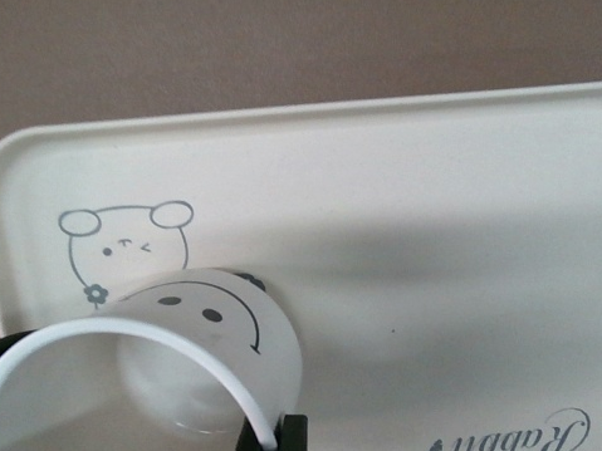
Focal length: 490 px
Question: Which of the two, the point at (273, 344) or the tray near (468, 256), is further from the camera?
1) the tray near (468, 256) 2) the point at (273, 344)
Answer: 1

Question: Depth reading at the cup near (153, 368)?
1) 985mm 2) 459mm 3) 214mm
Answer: 3

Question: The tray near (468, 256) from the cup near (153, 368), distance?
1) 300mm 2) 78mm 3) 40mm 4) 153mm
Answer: 4

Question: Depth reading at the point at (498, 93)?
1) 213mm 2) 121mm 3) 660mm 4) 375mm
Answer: 1

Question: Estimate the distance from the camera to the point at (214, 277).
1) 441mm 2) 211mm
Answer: 2

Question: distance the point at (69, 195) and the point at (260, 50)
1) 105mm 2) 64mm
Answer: 1

